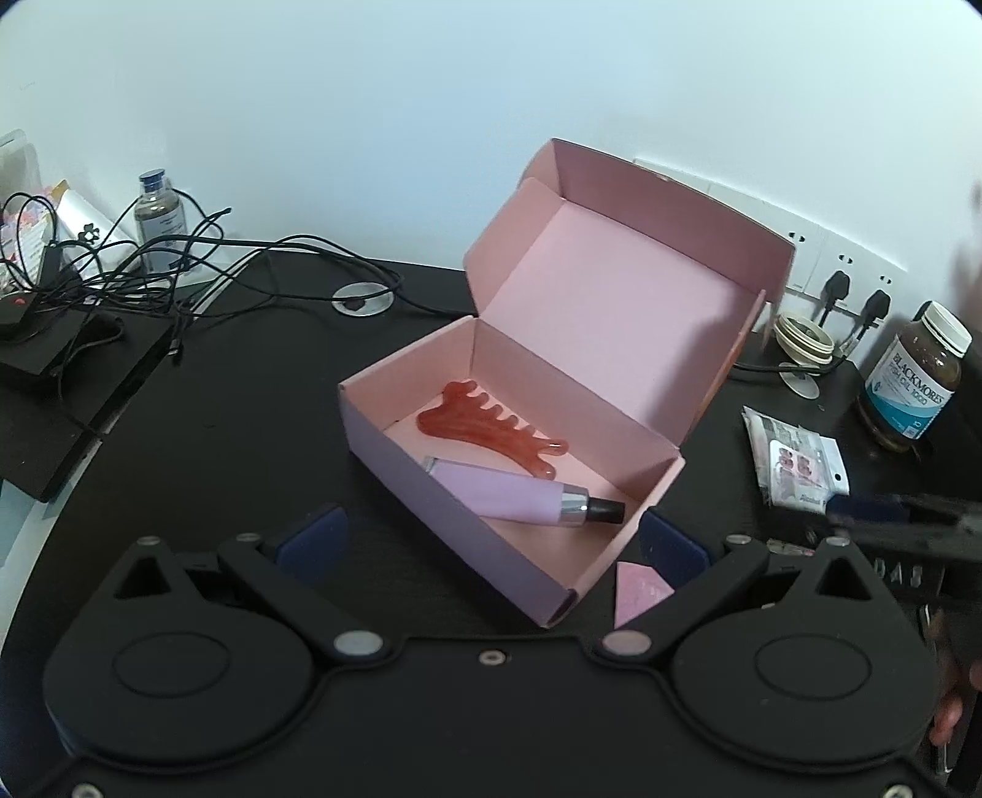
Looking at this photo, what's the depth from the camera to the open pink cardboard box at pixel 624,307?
290 millimeters

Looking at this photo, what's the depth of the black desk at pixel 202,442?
281 millimeters

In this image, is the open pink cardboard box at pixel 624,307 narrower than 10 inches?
yes

